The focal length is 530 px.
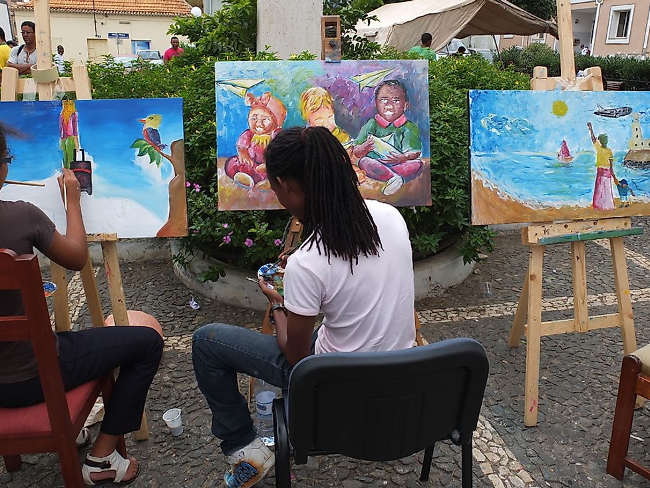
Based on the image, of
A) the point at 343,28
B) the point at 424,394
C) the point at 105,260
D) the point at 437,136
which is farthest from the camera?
the point at 343,28

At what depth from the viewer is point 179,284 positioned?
13.0ft

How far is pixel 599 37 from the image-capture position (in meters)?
25.2

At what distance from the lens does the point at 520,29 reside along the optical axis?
13048 mm

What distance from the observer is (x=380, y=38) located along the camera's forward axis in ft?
40.3

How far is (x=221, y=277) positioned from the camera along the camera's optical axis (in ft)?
12.0

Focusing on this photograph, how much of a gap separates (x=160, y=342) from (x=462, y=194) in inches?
87.9

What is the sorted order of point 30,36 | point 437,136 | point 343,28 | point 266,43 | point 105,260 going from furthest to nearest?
point 30,36 > point 343,28 > point 266,43 > point 437,136 > point 105,260

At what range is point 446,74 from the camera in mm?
4762

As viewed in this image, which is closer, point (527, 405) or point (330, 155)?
point (330, 155)

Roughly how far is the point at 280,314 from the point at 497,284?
265cm

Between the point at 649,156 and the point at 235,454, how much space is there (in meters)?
2.38

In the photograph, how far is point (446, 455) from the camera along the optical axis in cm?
225

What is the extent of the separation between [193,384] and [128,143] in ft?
4.15

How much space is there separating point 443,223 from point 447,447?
1792 millimetres

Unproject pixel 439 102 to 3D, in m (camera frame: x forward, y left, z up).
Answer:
(3.94, -0.85, 1.06)

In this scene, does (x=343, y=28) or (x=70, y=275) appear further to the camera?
(x=343, y=28)

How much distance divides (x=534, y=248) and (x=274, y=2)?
3.25m

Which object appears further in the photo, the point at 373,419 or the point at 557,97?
the point at 557,97

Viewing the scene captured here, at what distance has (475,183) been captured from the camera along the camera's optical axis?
2.50 m

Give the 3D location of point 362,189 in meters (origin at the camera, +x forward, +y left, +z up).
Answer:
(2.72, -0.19, 0.28)

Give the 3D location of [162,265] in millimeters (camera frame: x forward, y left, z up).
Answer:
(4273, 1300, -176)

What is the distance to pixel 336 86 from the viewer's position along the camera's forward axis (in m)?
2.66
